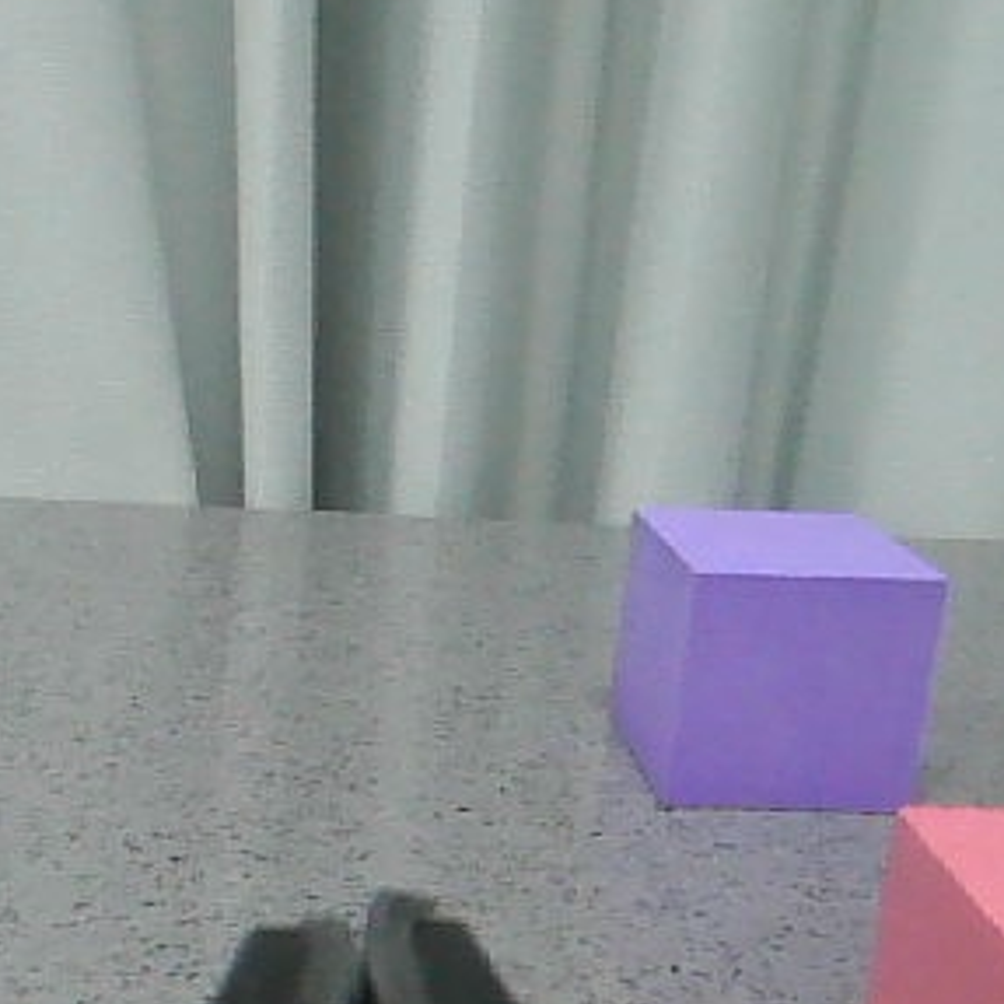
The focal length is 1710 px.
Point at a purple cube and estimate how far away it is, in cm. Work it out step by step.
Pixel: (781, 627)
Edge pixels: (616, 651), (930, 671)
Size in the image = √((930 - 616)² + (671 - 651)²) = 315 px
True size ≈ 8.1 cm
Distance from the camera = focal length · true size / size in the image = 1710 · 8.1 / 315 = 44.0 cm
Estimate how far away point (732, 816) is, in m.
0.411
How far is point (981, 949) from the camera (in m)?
0.242
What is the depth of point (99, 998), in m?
0.316
